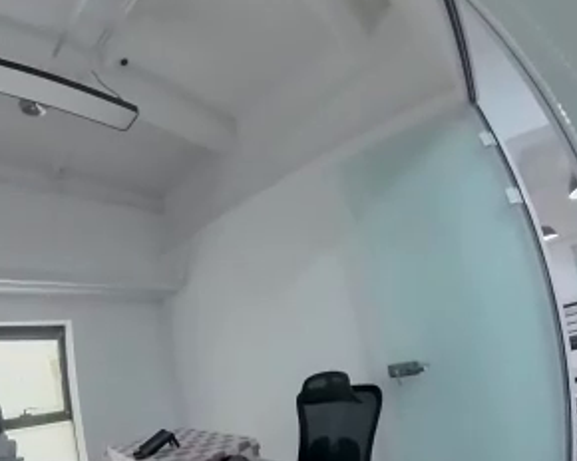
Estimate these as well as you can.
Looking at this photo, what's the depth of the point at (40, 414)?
1.89 metres
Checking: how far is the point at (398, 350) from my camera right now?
1.68 metres
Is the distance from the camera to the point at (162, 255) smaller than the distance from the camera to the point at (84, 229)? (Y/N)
N
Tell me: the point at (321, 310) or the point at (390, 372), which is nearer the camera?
the point at (390, 372)
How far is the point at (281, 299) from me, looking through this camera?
2.26 metres
